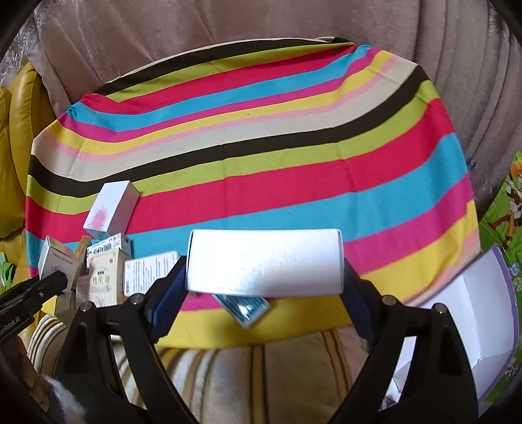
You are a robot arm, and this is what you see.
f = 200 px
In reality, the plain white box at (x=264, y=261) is 34 mm wide.
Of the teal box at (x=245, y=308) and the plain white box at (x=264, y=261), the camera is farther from the teal box.
